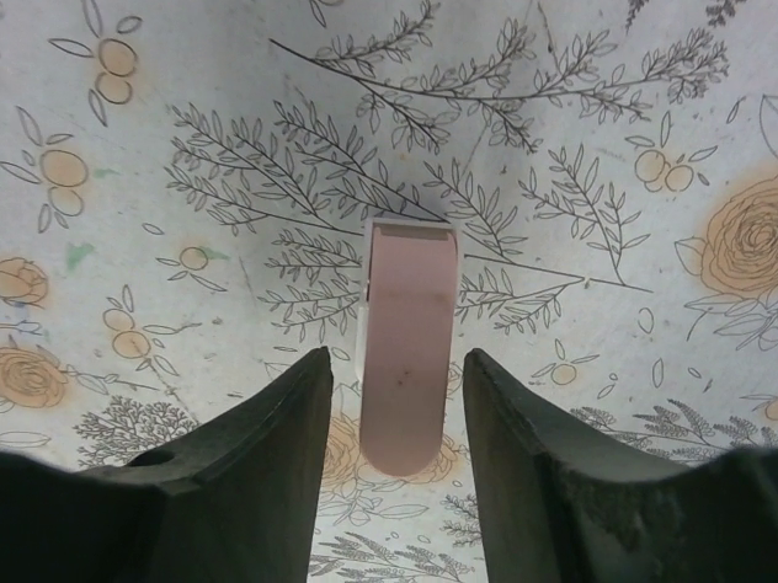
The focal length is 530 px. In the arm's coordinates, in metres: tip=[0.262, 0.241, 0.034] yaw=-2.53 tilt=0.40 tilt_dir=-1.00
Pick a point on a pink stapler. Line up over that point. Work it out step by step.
Pink stapler: at (406, 315)
Where the gripper would land: (396, 359)
Gap right in the picture ≈ 0.003 m
Gap up in the picture ≈ 0.020 m
Picture right, in the arm's axes = (cos(yaw), sin(yaw)) = (cos(-2.53), sin(-2.53)) = (-0.819, -0.574)
Picture up, in the arm's axes = (-sin(yaw), cos(yaw)) = (0.574, -0.819)
Move = gap right * picture right + gap up * picture up = 0.003 * (-0.819, -0.574) + 0.020 * (0.574, -0.819) = (0.009, -0.018) m
Target = tip + move = (0.262, 0.241) + (0.009, -0.018) = (0.271, 0.223) m
Distance to move = sqrt(0.009^2 + (-0.018)^2) = 0.02012 m
Already lined up (within 0.02 m)? 0.02012 >= 0.02, so no
